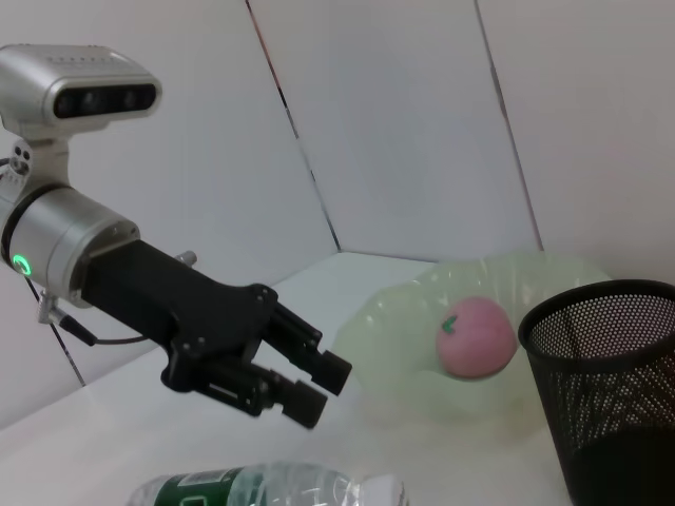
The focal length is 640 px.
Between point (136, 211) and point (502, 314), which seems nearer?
point (502, 314)

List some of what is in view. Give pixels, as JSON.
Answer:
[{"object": "bottle", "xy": [275, 490]}]

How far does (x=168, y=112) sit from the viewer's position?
32.08 inches

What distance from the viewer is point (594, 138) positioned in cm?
52.2

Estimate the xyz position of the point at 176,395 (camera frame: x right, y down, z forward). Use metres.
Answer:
(-0.177, 0.149, 0.675)

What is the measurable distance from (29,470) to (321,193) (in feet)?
1.645

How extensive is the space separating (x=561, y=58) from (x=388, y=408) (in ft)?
1.018

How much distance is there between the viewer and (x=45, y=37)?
2.419 ft

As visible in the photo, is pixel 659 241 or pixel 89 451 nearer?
pixel 659 241

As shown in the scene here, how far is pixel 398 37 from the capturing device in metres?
0.650

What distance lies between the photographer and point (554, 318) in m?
0.354

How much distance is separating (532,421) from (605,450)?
12.3 centimetres

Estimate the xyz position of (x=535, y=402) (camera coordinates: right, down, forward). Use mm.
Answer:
(131, 101, 441)

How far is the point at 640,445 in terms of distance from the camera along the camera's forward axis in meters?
0.300

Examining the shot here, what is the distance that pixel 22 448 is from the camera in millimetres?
684

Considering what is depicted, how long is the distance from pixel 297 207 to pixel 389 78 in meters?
0.283

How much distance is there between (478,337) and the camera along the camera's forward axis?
19.23 inches

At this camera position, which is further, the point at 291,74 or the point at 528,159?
the point at 291,74
